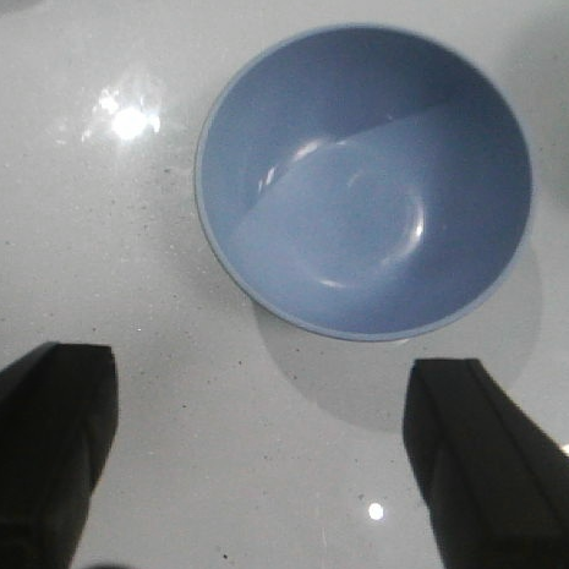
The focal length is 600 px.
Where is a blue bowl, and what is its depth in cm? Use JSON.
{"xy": [364, 173], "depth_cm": 29.8}
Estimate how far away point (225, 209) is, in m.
0.259
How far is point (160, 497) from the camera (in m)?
0.262
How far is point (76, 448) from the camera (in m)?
0.086
